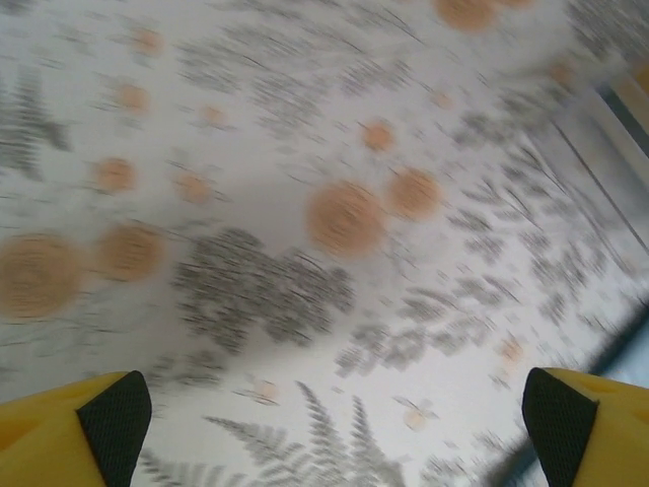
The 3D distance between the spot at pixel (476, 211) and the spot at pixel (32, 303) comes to 22 cm.
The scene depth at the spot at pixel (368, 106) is 23 cm.
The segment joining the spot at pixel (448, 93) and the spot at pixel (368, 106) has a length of 5 cm.
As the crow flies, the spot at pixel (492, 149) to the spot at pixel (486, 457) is 17 cm.
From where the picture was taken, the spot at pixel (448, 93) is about 24 cm away.
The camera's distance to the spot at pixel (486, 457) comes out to 19 cm.
